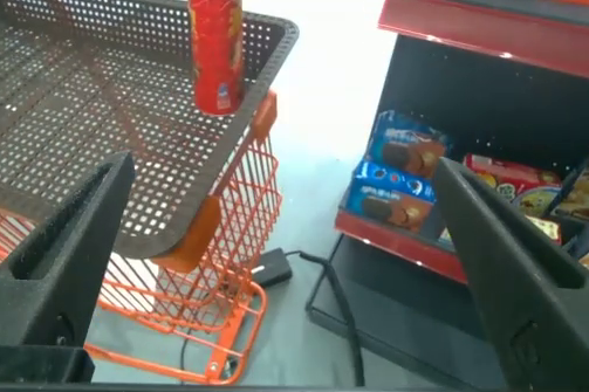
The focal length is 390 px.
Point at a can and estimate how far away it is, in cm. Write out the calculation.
Pixel: (226, 81)
Edge pixels: (192, 44), (241, 43)
Apparent size = √((241 - 192)² + (44 - 43)²) = 49 px
Physical size ≈ 5.1 cm
Depth = focal length · physical size / apparent size = 390 · 5.1 / 49 = 40.6 cm
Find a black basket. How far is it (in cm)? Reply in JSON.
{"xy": [39, 83], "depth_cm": 52.7}
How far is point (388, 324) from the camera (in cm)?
95.1
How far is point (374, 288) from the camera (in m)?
1.012
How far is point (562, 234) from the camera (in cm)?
60.6
